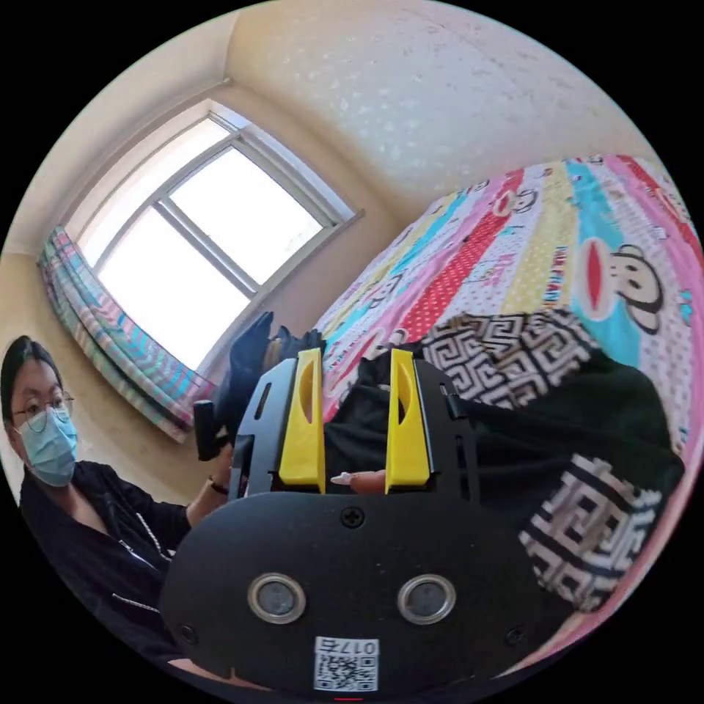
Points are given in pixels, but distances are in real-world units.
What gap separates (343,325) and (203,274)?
1157 millimetres

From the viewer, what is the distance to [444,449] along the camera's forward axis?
66 millimetres

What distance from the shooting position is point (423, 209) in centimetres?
113.1

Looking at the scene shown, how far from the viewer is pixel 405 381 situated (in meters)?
0.094

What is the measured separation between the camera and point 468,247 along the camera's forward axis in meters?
0.433

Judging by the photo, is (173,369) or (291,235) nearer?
(173,369)

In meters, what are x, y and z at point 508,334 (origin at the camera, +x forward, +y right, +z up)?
(0.212, 0.195, 0.032)

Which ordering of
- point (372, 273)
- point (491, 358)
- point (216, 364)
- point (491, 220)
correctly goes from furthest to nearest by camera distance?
1. point (216, 364)
2. point (372, 273)
3. point (491, 220)
4. point (491, 358)

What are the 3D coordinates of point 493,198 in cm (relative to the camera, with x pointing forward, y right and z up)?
(50.8, 52.0, 59.5)

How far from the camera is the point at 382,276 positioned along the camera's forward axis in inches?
29.31

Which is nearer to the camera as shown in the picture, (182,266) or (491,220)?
(491,220)

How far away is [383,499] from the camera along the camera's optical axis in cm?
4.8

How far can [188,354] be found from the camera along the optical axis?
114.1 cm

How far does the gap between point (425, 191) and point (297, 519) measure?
1.535m

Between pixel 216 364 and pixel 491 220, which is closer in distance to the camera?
pixel 491 220

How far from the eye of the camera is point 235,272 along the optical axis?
1173 millimetres

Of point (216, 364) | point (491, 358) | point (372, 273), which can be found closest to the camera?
point (491, 358)

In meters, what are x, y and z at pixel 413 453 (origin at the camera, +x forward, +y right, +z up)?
(0.066, 0.021, -0.032)

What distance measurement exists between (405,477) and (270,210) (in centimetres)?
173.2

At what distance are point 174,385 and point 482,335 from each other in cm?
138.1

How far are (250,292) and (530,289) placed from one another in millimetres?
1437

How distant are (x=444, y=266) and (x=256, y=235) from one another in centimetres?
135.0

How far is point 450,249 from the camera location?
48.8 centimetres
